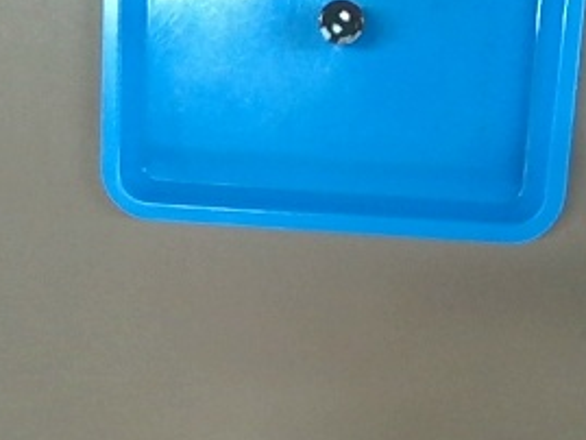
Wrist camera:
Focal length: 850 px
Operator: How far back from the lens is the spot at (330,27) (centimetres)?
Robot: 56.0 cm
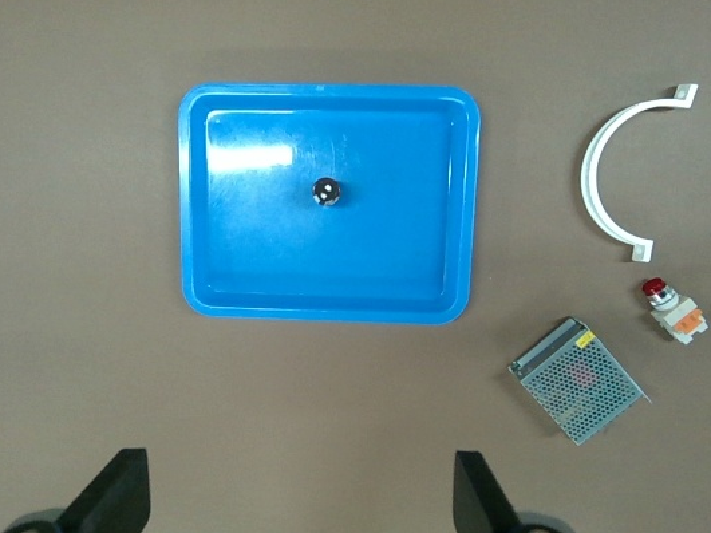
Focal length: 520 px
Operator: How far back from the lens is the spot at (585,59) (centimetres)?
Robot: 59.4 cm
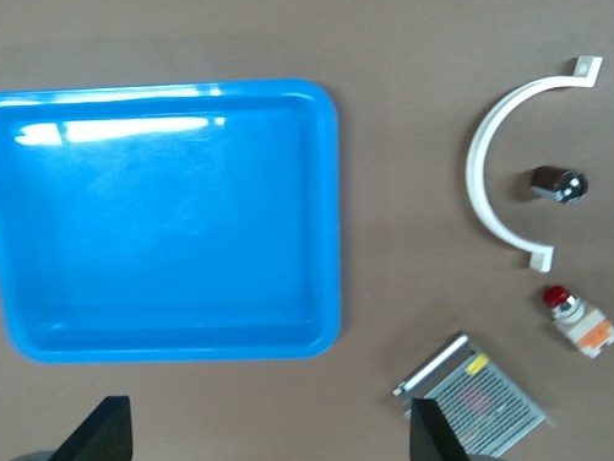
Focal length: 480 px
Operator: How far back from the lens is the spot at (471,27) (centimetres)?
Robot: 43.0 cm
